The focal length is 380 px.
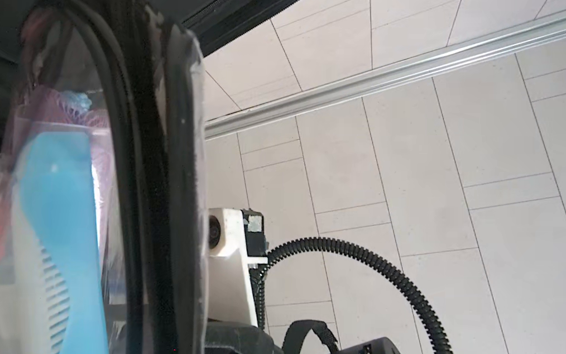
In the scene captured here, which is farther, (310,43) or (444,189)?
(444,189)

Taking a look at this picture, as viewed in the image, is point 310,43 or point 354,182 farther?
point 354,182

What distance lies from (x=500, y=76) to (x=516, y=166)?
149mm

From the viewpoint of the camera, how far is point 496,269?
75.5 centimetres

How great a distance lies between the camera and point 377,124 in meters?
0.802

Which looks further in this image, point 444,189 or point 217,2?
point 444,189

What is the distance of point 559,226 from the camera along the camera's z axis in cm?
74.8

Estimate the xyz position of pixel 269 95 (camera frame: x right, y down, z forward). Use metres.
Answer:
(-0.036, -0.155, 0.791)

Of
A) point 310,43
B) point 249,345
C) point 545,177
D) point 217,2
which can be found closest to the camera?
point 249,345

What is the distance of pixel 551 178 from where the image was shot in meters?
0.756

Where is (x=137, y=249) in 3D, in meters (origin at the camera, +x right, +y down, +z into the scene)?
(-0.032, 0.015, 0.078)

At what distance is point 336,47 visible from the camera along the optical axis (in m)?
0.670

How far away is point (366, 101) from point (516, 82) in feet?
0.755

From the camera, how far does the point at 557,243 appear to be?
74.7 cm

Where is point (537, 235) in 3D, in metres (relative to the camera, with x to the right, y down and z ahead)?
(0.393, 0.087, 0.752)

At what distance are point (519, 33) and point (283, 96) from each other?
0.391 m

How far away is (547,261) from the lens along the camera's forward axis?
74.6 cm

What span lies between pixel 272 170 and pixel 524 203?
422mm

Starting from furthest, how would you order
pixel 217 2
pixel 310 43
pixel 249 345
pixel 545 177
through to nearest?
pixel 545 177 → pixel 310 43 → pixel 217 2 → pixel 249 345

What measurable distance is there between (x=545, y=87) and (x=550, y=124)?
0.058 m

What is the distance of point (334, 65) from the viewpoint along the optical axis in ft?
2.405

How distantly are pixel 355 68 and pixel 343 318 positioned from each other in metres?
0.443

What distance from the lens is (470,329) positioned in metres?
0.754
